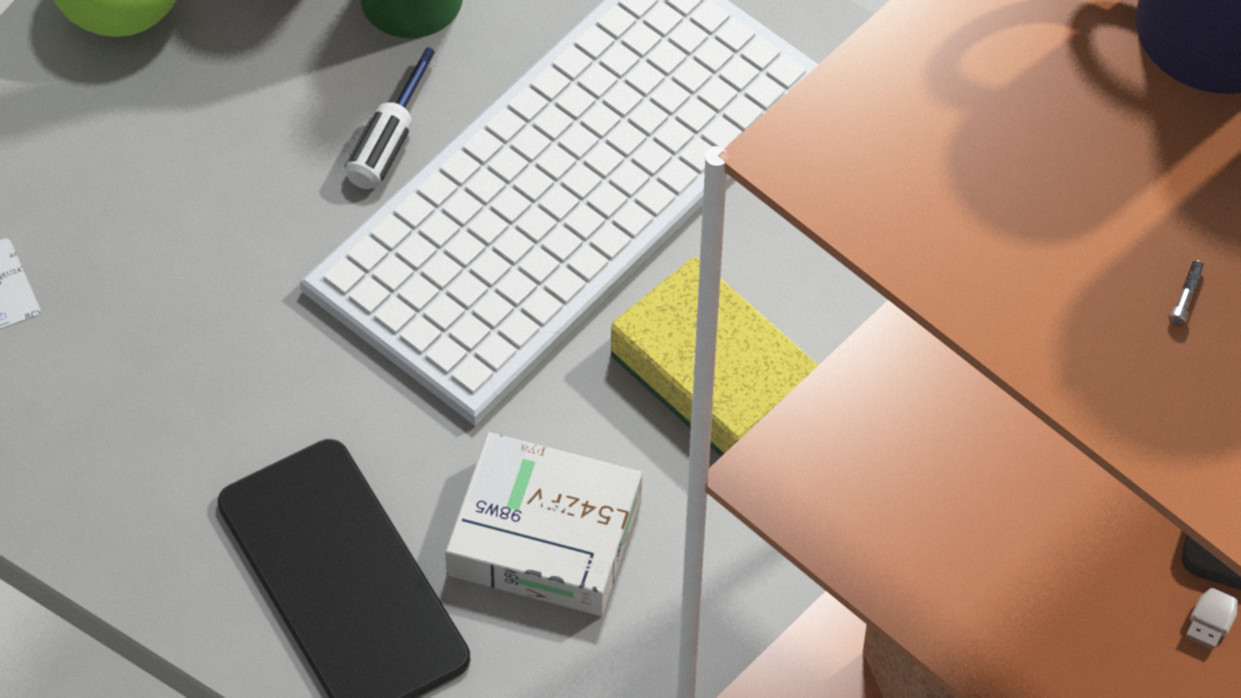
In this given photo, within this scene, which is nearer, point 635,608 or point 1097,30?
point 1097,30

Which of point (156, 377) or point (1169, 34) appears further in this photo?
point (156, 377)

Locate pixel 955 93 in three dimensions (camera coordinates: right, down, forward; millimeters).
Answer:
(136, -104, 1633)

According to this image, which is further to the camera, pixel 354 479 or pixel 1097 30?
pixel 354 479

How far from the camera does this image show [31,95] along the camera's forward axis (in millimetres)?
2287

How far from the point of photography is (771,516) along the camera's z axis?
6.034 feet

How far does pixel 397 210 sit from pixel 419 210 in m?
0.012

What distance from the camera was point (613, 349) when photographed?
2193 millimetres

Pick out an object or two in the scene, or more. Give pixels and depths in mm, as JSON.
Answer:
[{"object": "plug", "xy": [1212, 618], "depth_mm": 1806}, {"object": "keyboard", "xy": [553, 194], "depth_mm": 2237}]

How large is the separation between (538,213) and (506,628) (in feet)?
0.819

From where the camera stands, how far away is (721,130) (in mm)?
2260

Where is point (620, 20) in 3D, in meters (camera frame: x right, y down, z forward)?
(0.000, -0.188, 2.297)

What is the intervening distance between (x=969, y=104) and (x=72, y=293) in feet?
2.435

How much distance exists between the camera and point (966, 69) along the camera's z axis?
1.639 m

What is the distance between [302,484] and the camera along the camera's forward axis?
2151 mm

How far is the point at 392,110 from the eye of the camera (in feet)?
7.407

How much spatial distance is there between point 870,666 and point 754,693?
0.062 m

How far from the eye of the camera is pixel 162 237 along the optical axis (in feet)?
7.347
